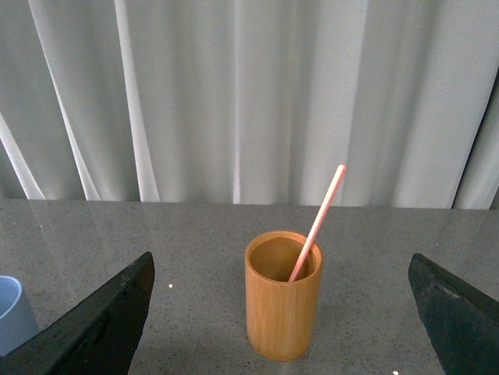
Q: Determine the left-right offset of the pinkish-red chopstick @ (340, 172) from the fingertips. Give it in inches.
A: 3.2 in right, roughly.
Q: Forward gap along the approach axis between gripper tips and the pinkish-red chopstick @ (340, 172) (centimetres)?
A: About 20.1 cm.
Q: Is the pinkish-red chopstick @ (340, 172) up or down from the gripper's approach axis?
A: It's down.
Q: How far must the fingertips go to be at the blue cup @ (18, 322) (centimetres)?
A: My estimate: 33.3 cm.
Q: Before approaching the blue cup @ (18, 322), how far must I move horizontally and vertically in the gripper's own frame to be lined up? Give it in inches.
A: It's 9.4 in left and 7.7 in down in the gripper's frame.
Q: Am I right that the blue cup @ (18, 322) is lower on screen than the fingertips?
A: Yes.
